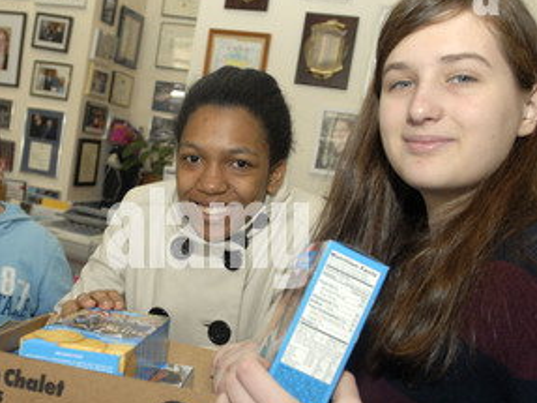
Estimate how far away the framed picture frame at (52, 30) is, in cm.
409.0
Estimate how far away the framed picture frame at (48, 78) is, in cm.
414.5
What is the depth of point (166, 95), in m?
4.789
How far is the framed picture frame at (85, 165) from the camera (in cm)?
441.4
